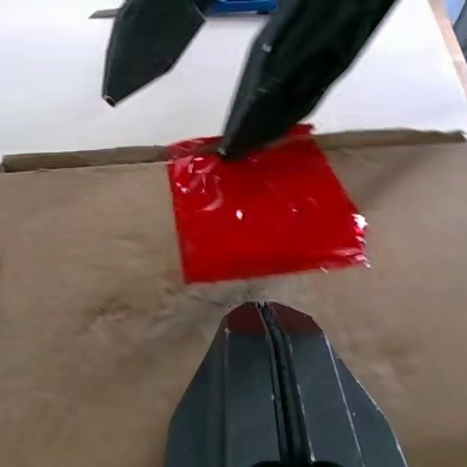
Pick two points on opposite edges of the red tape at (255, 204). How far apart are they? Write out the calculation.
True size ≈ 4.5 cm
Opposite edges: (175, 214), (345, 193)
Size in the image = √((345 − 175)² + (214 − 193)²) = 171 px
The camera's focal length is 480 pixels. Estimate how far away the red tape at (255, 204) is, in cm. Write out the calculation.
Distance from the camera = focal length × true size ÷ size in the image = 480 × 4.5 ÷ 171 = 12.6 cm
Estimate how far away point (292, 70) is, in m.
0.13
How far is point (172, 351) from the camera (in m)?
0.10
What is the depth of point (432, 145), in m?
0.14
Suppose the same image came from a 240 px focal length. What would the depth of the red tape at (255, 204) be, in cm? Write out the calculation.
Distance from the camera = focal length × true size ÷ size in the image = 240 × 4.5 ÷ 171 = 6.3 cm
